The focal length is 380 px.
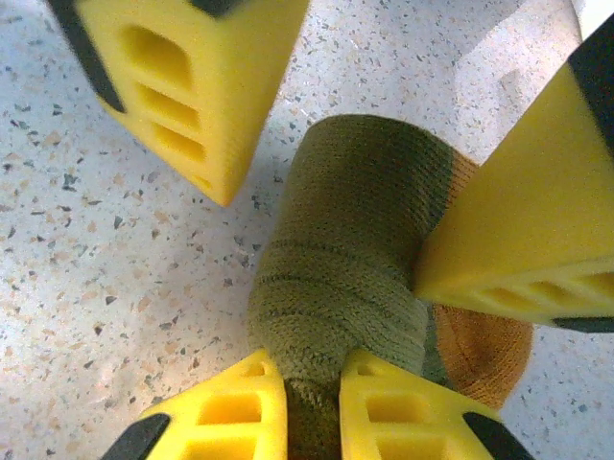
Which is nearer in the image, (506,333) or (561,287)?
(561,287)

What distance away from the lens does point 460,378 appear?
0.13 meters

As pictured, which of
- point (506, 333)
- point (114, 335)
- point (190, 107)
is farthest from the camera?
point (506, 333)

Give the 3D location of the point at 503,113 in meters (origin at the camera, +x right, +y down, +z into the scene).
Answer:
(0.112, -0.070, 0.215)

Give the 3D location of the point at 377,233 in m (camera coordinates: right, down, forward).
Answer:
(0.019, 0.000, 0.101)

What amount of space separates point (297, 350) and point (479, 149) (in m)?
0.16

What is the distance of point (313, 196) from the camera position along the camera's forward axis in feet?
0.34

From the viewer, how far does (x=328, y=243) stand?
9.6 centimetres

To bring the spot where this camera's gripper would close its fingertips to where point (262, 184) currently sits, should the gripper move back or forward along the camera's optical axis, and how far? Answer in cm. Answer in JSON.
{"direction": "forward", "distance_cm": 4.2}

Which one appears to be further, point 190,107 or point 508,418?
point 508,418

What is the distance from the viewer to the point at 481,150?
19.5cm

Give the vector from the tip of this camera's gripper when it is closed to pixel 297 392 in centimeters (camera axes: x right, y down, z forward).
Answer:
(-0.3, -0.3, -1.9)

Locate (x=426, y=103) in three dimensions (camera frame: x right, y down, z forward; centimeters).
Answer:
(5.9, -6.6, 18.8)

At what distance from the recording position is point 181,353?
4.24 inches

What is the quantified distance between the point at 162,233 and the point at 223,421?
6.4 centimetres

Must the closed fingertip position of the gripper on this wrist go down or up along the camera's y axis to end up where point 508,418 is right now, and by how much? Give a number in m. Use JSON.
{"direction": "down", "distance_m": 0.039}

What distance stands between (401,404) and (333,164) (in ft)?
0.21

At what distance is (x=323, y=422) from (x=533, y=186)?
0.194ft

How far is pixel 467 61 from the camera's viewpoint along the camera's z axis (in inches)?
8.53

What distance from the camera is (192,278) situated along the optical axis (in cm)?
11.5

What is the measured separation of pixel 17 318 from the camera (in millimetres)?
94

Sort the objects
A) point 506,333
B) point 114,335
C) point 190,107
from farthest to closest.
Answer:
1. point 506,333
2. point 114,335
3. point 190,107

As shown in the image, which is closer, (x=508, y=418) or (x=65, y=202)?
(x=65, y=202)

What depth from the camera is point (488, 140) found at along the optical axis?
0.659ft

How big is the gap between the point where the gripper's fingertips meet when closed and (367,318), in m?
0.02

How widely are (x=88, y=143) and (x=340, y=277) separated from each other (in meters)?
0.09
